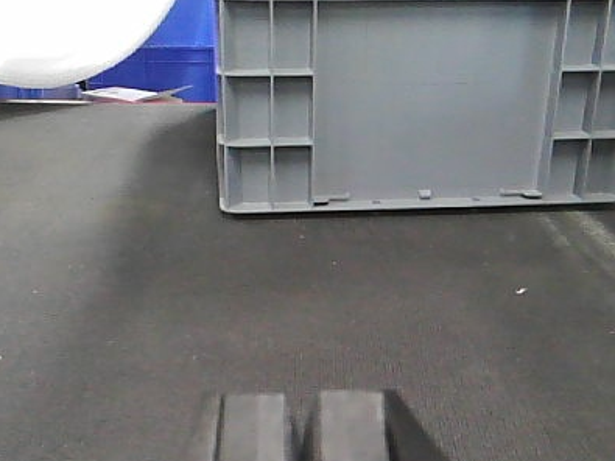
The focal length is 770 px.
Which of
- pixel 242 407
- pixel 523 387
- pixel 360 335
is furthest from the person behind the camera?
pixel 360 335

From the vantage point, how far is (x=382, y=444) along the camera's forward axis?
9.5 cm

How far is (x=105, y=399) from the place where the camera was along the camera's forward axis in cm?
44.3

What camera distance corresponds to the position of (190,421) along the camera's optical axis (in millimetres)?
423

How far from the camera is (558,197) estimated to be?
76.9cm

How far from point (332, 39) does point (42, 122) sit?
1.906ft

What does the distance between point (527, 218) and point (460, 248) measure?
10.5cm

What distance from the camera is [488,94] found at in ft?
2.43

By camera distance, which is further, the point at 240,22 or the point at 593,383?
the point at 240,22

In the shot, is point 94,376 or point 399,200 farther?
point 399,200

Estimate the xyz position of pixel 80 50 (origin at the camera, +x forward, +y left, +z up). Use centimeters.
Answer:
(117.3, 34.5, 27.3)

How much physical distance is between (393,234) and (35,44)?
0.68m

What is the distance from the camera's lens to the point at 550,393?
18.06 inches

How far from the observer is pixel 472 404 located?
44.8 cm

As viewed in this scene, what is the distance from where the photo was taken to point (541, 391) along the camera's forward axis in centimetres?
46.1

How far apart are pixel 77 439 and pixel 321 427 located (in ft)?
1.12

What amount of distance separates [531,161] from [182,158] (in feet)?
1.36

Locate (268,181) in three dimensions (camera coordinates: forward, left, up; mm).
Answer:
(741, 38, 47)

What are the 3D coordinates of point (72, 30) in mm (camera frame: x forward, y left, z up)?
(1154, 351, 299)

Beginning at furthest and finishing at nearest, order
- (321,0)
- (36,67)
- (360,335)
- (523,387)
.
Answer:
1. (36,67)
2. (321,0)
3. (360,335)
4. (523,387)

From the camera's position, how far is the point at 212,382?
1.522 feet

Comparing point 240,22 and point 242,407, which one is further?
point 240,22
